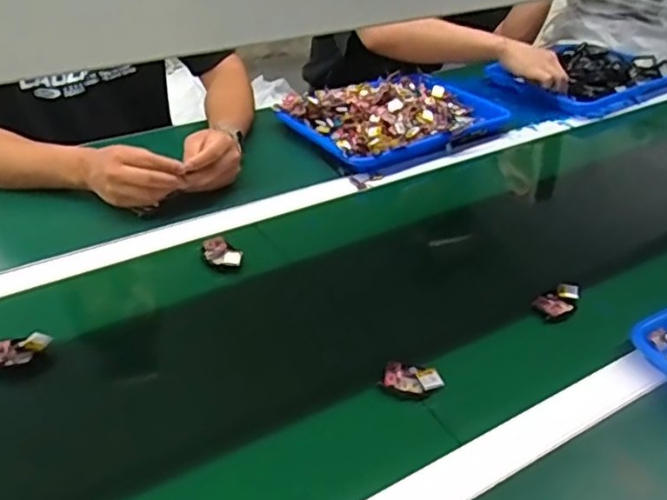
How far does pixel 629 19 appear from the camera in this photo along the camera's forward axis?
51.66 inches

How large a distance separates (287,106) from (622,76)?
2.177 ft

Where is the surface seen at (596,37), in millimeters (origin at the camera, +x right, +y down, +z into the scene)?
(569, -460, 1375)

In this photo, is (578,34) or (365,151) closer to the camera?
(365,151)

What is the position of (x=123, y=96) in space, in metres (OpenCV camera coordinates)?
(-0.355, -0.258, 1.053)

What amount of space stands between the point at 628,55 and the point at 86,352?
1249mm

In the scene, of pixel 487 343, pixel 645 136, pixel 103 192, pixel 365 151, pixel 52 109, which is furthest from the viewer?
pixel 645 136

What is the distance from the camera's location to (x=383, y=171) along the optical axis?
35.81 inches

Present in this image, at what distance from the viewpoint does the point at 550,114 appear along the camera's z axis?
3.740 ft

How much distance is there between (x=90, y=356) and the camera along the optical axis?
3.981 feet

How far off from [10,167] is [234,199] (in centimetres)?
29.8

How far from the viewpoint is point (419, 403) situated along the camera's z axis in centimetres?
56.6

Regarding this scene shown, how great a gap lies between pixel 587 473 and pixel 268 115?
0.719 m

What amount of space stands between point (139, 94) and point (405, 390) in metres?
0.755

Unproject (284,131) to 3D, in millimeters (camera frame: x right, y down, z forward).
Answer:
(-78, -188, 996)

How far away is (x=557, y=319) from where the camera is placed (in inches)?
26.11

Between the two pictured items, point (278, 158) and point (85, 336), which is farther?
point (85, 336)

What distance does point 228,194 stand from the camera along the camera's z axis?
0.907 meters

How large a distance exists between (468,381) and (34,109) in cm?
80.2

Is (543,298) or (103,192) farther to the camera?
(103,192)

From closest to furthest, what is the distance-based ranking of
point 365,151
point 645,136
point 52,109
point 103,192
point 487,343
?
point 487,343
point 103,192
point 365,151
point 52,109
point 645,136

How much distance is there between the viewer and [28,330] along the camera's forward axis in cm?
116.0

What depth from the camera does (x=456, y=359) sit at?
60.2 centimetres
